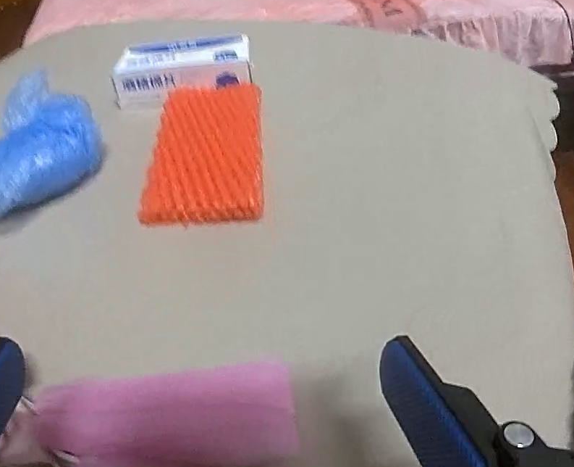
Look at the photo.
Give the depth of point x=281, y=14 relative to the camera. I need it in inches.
Estimated at 26.4 inches.

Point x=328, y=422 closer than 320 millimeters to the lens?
yes

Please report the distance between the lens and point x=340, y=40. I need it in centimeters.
Approximately 39.0 centimeters.

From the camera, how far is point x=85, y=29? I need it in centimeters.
Around 45.2 centimeters.

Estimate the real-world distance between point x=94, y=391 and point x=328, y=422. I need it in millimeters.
About 85 millimeters apart.

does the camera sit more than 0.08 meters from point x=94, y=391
yes

